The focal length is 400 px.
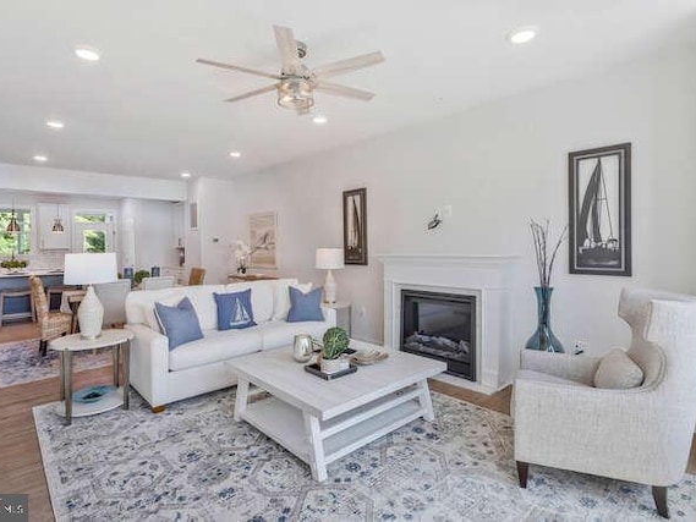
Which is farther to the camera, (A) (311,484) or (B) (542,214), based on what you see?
(B) (542,214)

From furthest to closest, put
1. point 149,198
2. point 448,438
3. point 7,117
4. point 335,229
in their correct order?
point 149,198, point 335,229, point 7,117, point 448,438

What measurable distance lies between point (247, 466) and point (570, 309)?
279 cm

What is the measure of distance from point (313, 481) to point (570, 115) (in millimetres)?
3366

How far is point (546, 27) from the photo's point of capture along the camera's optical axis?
8.18 ft

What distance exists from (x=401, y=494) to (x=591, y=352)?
2101mm

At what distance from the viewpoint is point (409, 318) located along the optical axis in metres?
4.42

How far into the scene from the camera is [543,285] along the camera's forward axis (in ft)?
11.1

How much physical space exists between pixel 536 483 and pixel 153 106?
4.23m

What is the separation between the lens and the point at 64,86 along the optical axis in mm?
3188

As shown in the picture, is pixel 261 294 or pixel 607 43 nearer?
pixel 607 43

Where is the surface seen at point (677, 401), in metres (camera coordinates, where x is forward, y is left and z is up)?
(1.89, -1.52, -0.65)

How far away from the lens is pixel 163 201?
8448mm

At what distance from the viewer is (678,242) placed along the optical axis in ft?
9.37

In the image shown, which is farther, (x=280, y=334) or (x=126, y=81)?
(x=280, y=334)

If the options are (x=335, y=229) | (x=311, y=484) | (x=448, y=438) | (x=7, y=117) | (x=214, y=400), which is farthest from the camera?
(x=335, y=229)

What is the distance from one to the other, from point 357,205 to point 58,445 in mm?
3820

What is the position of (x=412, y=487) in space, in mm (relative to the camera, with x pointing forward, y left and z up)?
(2158, -348, -1226)

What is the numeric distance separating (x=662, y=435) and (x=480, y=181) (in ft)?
8.49

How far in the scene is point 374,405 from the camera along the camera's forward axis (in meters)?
2.80

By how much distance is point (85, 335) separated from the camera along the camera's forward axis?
3009 millimetres

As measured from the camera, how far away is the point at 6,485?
6.97ft

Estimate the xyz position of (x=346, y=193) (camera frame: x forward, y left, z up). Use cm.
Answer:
(526, 2, 89)
